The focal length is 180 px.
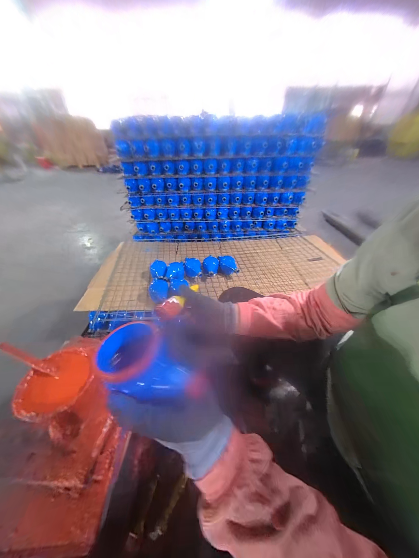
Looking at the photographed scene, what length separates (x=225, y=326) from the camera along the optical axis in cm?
39.0

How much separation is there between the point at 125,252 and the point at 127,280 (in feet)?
0.813

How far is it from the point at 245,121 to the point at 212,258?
0.667m

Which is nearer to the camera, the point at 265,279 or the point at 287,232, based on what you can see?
the point at 265,279

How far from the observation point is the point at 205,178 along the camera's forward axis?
1088 mm

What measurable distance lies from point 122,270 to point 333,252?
3.815 ft

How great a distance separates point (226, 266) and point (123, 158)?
0.810 m

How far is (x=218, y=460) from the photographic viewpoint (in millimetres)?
192

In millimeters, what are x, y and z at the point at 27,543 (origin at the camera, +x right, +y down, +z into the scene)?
(-284, 413, 284)

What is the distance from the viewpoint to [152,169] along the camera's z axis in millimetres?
1053

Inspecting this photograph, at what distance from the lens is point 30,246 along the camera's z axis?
6.192 feet

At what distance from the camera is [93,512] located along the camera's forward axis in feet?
1.020

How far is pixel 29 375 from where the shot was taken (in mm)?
369

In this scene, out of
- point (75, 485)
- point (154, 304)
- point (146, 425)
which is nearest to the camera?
point (146, 425)

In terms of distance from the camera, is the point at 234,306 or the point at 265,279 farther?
the point at 265,279

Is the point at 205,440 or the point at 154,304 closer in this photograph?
the point at 205,440

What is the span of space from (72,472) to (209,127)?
1.237m

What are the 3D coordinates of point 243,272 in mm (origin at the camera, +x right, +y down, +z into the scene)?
(179, -37, 965)

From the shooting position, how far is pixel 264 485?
0.589 ft

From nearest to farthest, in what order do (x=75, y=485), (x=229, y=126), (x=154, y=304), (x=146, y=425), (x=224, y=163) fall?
(x=146, y=425)
(x=75, y=485)
(x=154, y=304)
(x=229, y=126)
(x=224, y=163)

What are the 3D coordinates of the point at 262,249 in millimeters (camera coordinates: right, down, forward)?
(326, -183, 1129)

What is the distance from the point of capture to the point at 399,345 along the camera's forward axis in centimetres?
19.5

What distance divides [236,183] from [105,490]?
4.140 feet
